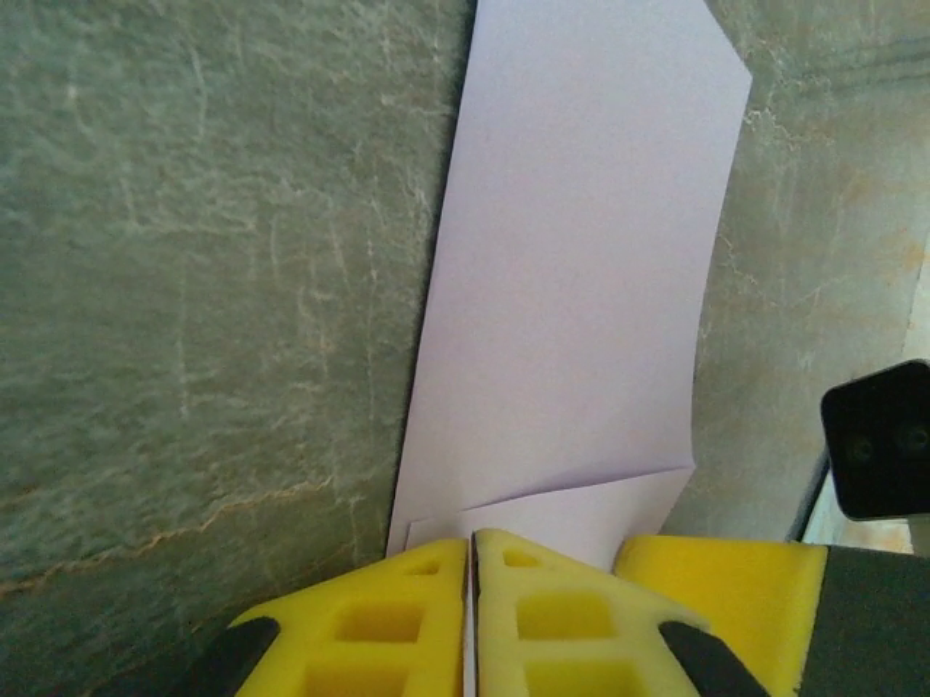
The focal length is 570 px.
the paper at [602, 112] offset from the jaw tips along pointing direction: 4.8 cm
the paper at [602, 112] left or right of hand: Right
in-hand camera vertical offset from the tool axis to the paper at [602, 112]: 6.6 cm up
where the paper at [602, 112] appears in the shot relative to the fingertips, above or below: Above
